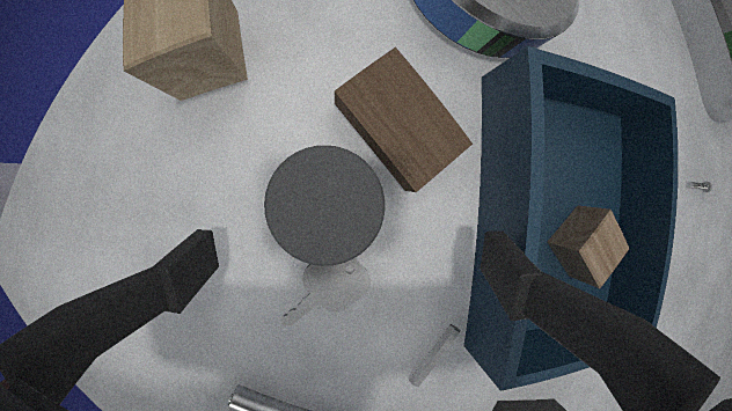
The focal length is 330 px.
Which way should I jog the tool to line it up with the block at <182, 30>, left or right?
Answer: That's left.
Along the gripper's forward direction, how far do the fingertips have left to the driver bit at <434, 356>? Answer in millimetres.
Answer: That'd be 8 millimetres.
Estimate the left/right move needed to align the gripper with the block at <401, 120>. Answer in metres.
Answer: Roughly 0.021 metres to the right for the block at <401, 120>.
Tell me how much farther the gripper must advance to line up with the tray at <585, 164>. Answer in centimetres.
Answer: About 4.3 centimetres, forward only.
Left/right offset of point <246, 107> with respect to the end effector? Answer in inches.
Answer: Just about 1.8 inches to the left.
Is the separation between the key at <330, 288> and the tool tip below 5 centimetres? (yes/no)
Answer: Yes.
